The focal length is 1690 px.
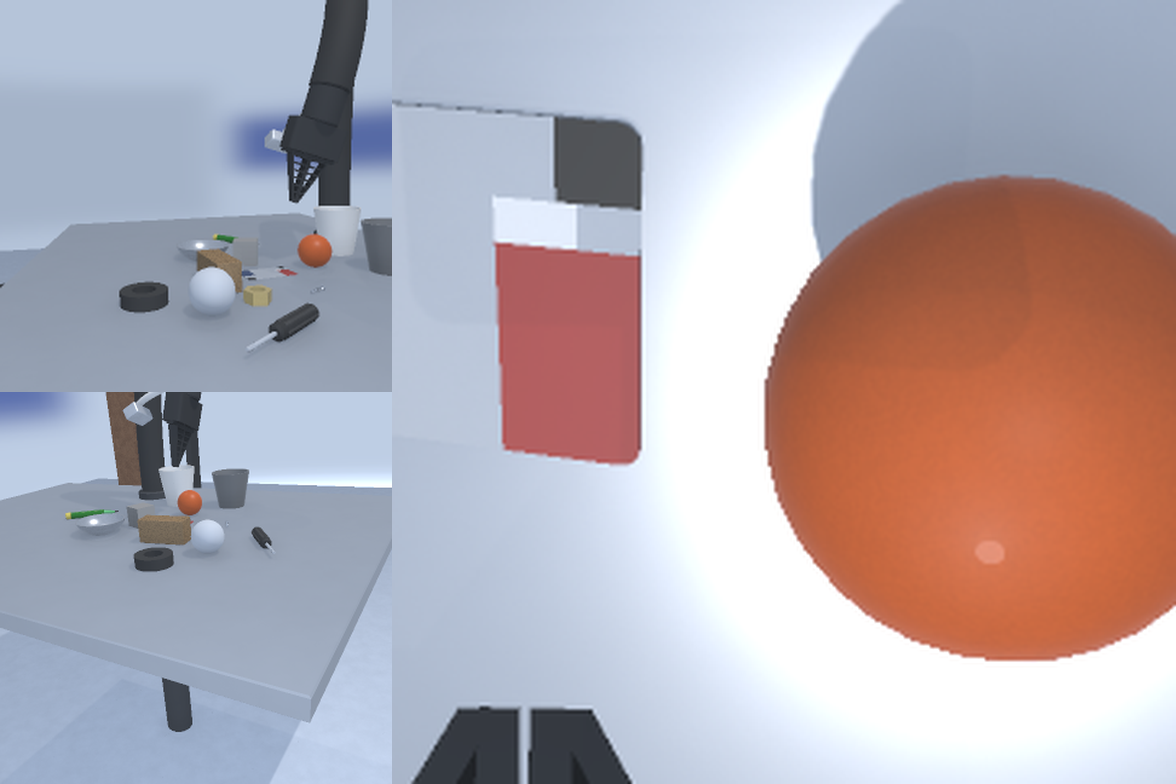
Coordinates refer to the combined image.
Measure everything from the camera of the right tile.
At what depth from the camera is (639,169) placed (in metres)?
0.228

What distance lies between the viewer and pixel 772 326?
237 mm

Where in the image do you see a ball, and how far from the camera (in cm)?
(1015, 419), 17.7 cm

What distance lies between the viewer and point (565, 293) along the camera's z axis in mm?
239

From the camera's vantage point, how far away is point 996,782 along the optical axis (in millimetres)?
269

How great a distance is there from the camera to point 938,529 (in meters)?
0.181
